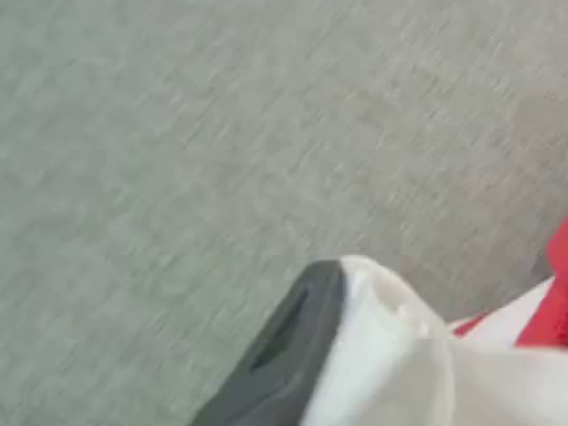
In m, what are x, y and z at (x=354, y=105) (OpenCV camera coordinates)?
(0.015, -0.024, 0.148)

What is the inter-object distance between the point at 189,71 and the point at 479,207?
0.068m

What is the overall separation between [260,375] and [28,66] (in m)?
0.085

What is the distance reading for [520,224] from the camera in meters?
0.146

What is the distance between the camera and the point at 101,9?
0.146 m

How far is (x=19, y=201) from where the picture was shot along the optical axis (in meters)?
0.134

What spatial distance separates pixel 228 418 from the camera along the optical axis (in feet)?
0.260

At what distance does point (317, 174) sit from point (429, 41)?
46 mm

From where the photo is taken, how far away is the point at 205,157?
0.141 m

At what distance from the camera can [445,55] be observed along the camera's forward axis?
0.513 ft

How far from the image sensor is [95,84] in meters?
0.141

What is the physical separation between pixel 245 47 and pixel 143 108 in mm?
24

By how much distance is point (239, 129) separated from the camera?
0.143 metres

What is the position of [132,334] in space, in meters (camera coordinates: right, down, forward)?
(-0.026, 0.022, 0.130)

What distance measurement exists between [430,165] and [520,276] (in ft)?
0.109

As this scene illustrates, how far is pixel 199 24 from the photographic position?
0.148m

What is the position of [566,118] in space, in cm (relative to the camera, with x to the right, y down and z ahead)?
(7.1, -2.4, 15.8)
